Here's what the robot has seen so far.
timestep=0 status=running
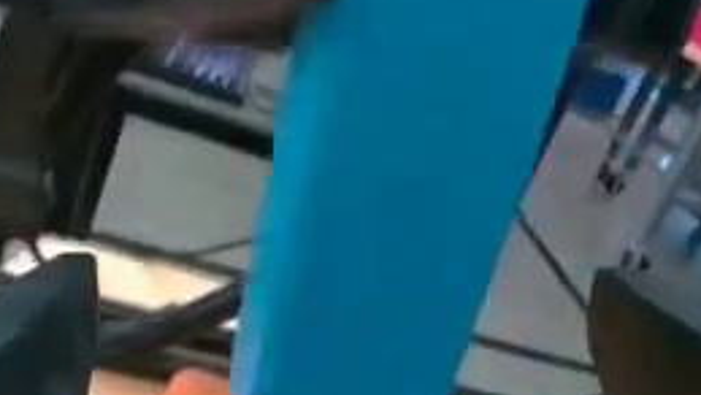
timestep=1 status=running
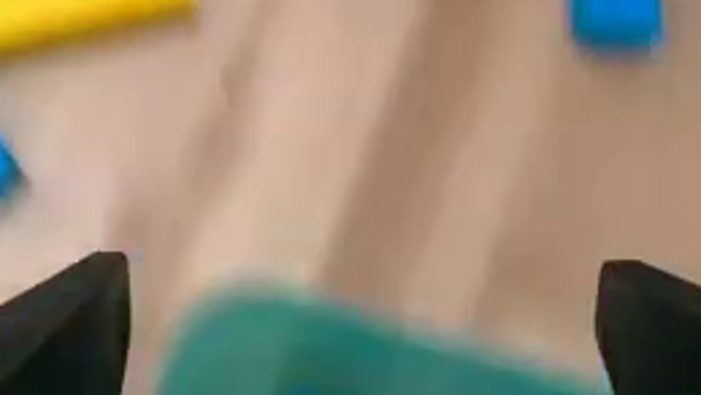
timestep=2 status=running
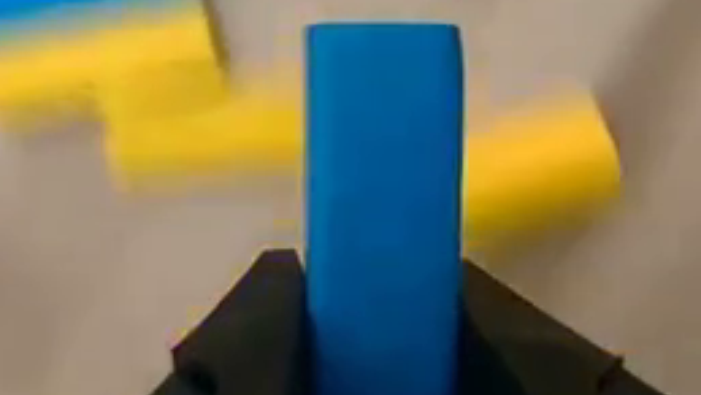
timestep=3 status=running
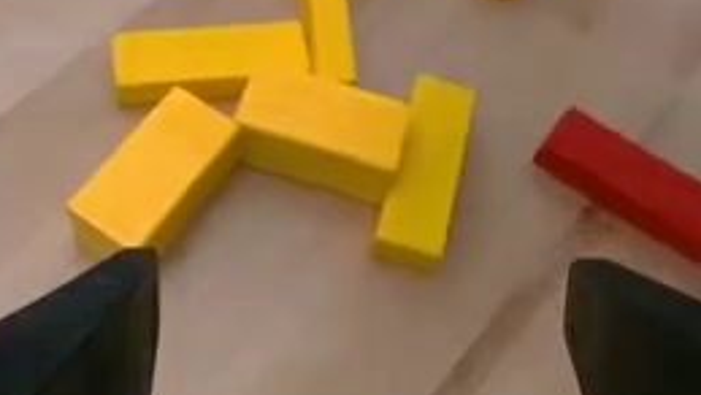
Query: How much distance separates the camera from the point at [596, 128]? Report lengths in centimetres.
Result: 35.2 cm
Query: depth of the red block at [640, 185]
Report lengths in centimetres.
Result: 34.3 cm
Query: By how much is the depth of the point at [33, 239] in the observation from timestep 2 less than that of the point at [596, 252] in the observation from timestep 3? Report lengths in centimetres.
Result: 6.7 cm
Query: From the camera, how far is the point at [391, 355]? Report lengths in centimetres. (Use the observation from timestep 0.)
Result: 10.1 cm
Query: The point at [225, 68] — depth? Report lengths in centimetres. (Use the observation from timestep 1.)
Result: 26.2 cm
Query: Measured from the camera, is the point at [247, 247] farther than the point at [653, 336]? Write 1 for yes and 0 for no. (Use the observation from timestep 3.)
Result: 1
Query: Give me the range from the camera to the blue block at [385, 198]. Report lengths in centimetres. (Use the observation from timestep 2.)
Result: 8.3 cm
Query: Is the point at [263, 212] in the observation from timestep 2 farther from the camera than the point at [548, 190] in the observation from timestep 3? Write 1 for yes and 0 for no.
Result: 0
